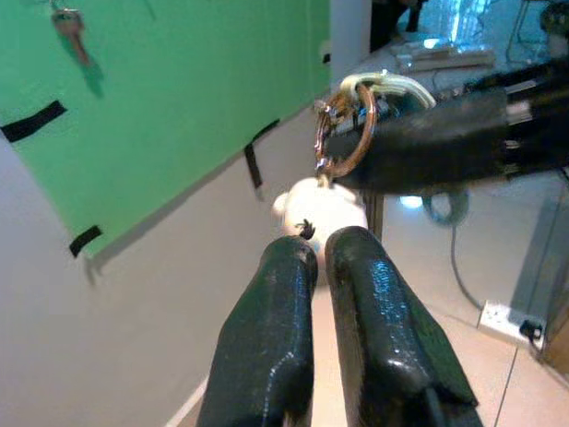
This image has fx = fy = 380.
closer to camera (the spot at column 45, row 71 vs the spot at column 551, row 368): The spot at column 45, row 71.
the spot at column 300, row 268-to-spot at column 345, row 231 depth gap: 20 mm.
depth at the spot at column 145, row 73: 445 mm.
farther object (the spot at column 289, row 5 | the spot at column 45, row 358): The spot at column 289, row 5.
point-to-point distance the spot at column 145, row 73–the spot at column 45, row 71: 111 mm.
